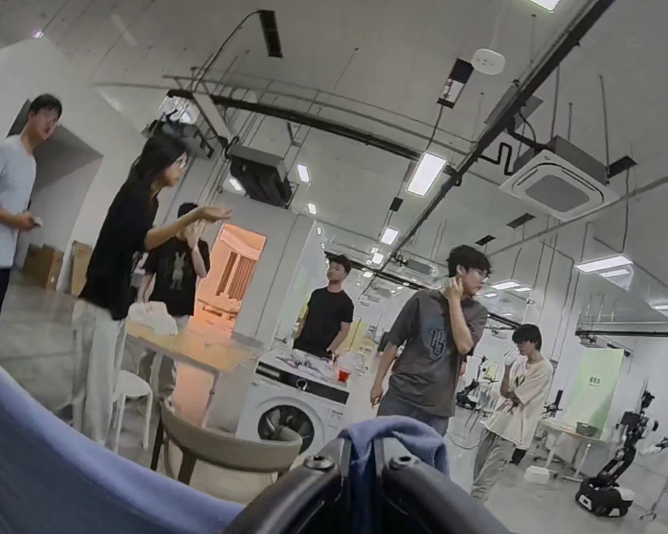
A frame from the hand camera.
How far from the camera would you say the point at (x=117, y=132) is in m? Leave out the unit. 4.6
Estimate the camera's range to the point at (x=290, y=229). Measure in m. Leave out the unit. 7.1
Could you estimate how far the point at (x=437, y=417) is from the camera in m? Leave out the unit. 1.5
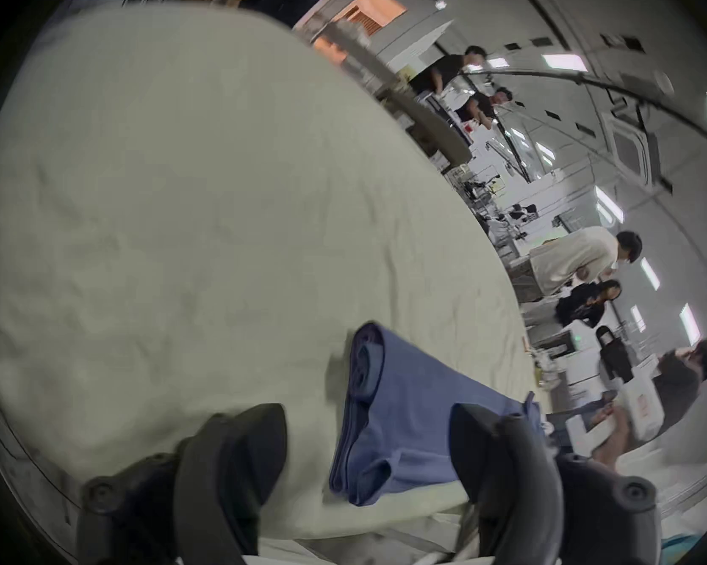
How far from the camera would you say the point at (x=449, y=119) is in m? Leave out the unit. 1.6
Estimate the camera's range to the point at (x=320, y=277). Measure in m. Leave out the unit. 0.2
Could you estimate how far the point at (x=458, y=279) is from the camera in m? Leave out the unit. 0.4
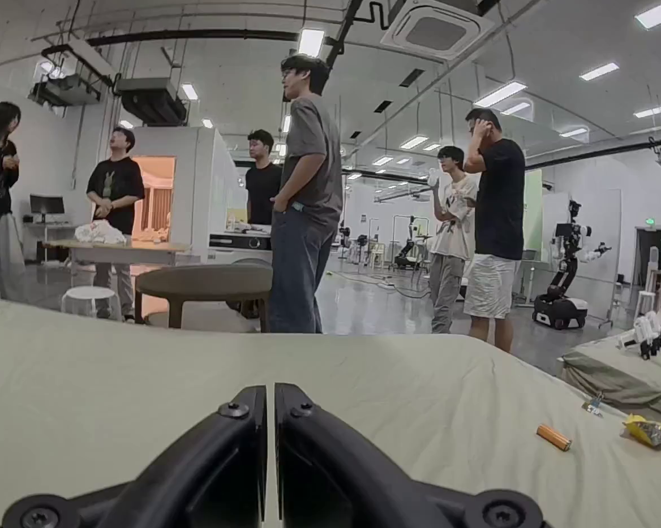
How far from the camera would you say the point at (x=352, y=205) is in m? Leave out the unit. 8.5
Estimate the camera's range to the point at (x=65, y=139). Measure in m. Leave out the unit. 4.8
Could you estimate how far the point at (x=371, y=77) is from the camera in m? Leave out the unit. 7.6
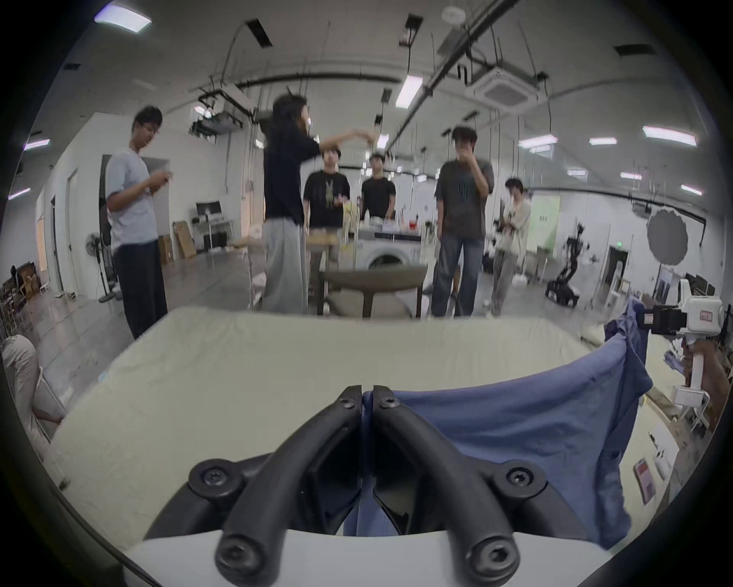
How far from the camera would you say the point at (x=252, y=147) is in m? Leave out the unit. 4.9
Estimate the camera's range to the point at (x=189, y=362). Measure in m. Leave out the unit. 0.5
Could you estimate how far the point at (x=244, y=338) is from the camera in m? Leave out the unit. 0.7
